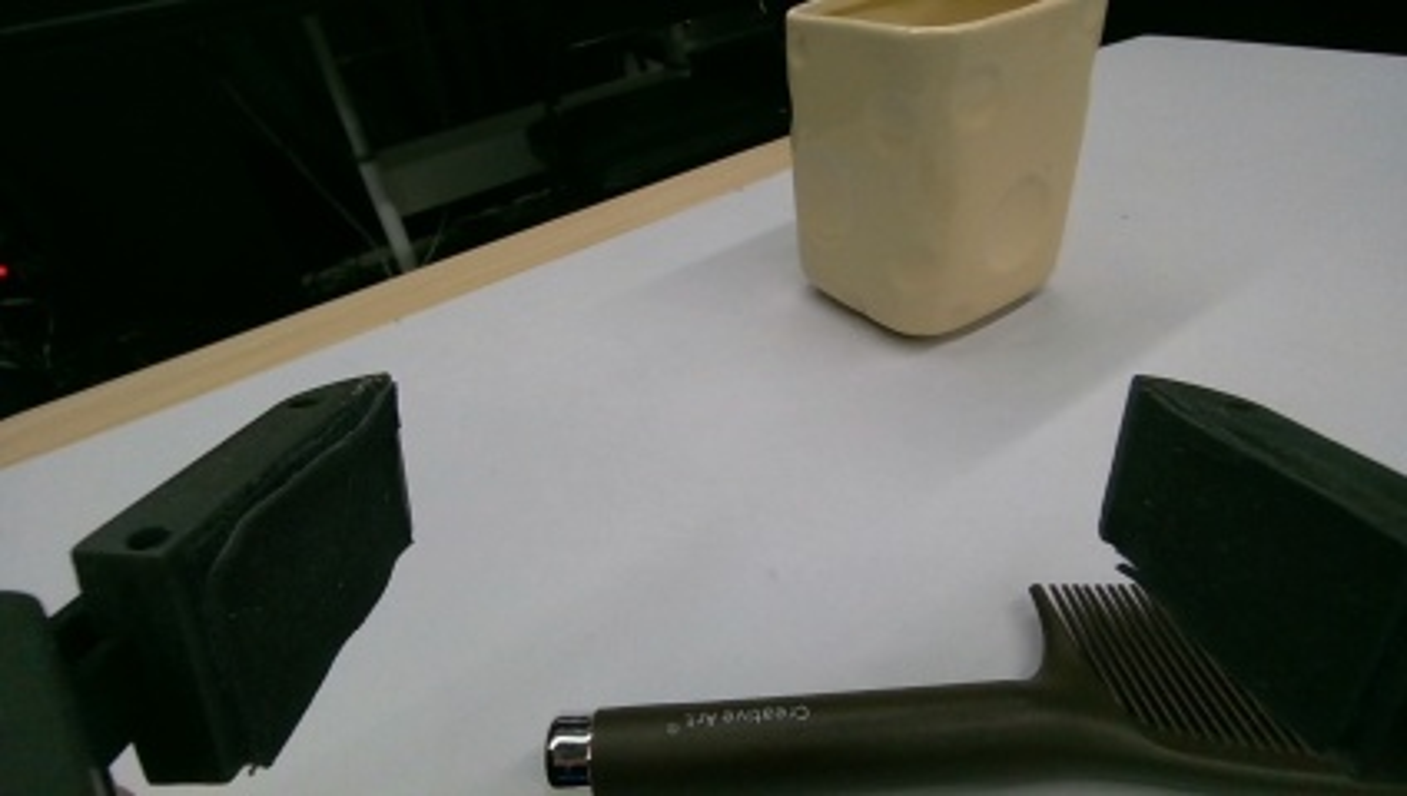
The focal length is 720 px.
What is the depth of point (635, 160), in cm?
112.8
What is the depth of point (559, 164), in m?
1.190
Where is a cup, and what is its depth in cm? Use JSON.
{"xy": [940, 84], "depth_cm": 20.8}
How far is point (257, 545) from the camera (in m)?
0.065
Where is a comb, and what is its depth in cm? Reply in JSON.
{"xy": [1129, 711], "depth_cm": 14.4}
